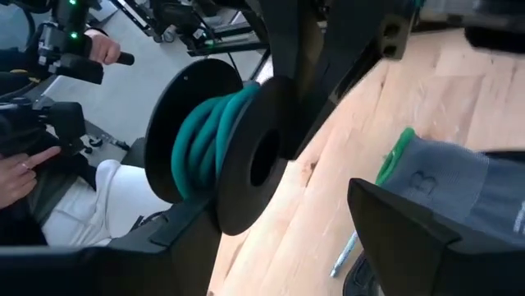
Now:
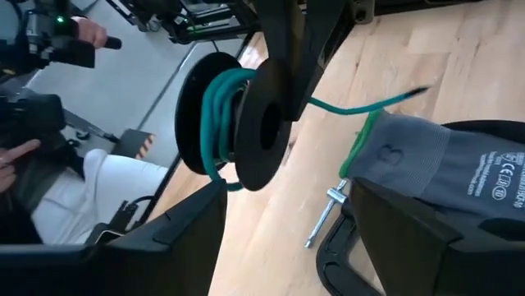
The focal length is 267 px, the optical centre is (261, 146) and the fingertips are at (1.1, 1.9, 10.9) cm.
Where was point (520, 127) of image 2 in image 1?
out of view
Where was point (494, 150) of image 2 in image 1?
out of view
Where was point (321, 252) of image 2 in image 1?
[348, 284]
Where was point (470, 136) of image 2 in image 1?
[513, 167]
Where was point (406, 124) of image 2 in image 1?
[439, 150]
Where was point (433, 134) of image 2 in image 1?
[469, 162]
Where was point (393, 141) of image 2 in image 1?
[425, 167]
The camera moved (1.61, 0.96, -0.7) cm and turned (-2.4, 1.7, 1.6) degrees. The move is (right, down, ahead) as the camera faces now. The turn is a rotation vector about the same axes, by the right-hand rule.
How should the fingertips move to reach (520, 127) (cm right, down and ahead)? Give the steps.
Match in image 1: out of view, so can't triangulate
Depth by eye ≈ 19.5 cm
Right of the camera ≈ 19.2 cm
Down from the camera ≈ -1.3 cm
From the fingertips = (right, down, depth) - fingertips = (19.2, -1.3, 19.5) - (1.1, 1.9, 10.9) = (18.1, -3.2, 8.6) cm
If I closed now, would that point be between the fingertips? no
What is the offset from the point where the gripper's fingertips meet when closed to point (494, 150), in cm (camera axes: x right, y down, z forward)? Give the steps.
Match in image 1: out of view, so can't triangulate
Depth by eye ≈ 19.6 cm
Right of the camera ≈ 17.3 cm
Down from the camera ≈ 0.4 cm
From the fingertips = (right, down, depth) - fingertips = (17.3, 0.4, 19.6) - (1.1, 1.9, 10.9) = (16.2, -1.5, 8.7) cm
If I closed now, would that point be between the fingertips? no
